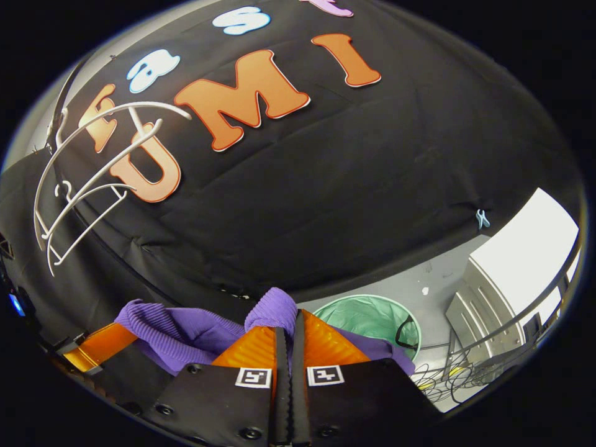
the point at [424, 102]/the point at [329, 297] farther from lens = the point at [329, 297]
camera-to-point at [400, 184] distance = 70.8 cm
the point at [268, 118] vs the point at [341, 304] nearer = the point at [268, 118]
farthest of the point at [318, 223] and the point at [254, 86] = the point at [318, 223]
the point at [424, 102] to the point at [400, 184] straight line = 41.4 cm
